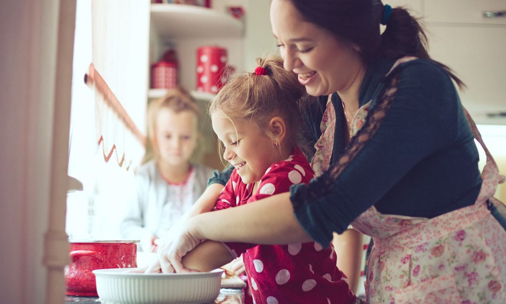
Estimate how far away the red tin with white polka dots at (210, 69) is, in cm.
277.0
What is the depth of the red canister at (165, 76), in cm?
277.9
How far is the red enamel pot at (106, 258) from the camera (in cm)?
88.5
